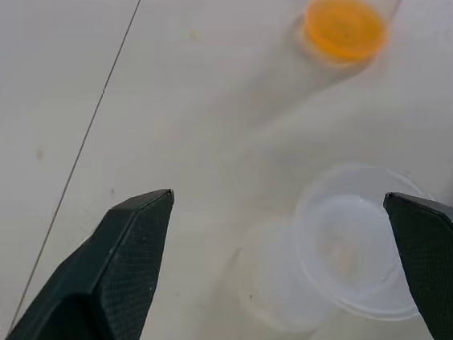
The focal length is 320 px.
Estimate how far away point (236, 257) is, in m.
0.253
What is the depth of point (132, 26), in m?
0.335
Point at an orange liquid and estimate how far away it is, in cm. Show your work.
Position in the image: (345, 27)
Endpoints: (304, 24), (386, 31)
Size in pixels = √((386 - 304)² + (31 - 24)²) = 82 px
True size ≈ 9.6 cm
Depth = focal length × true size / size in pixels = 320 × 9.6 / 82 = 37.5 cm
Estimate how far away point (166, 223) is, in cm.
9.6
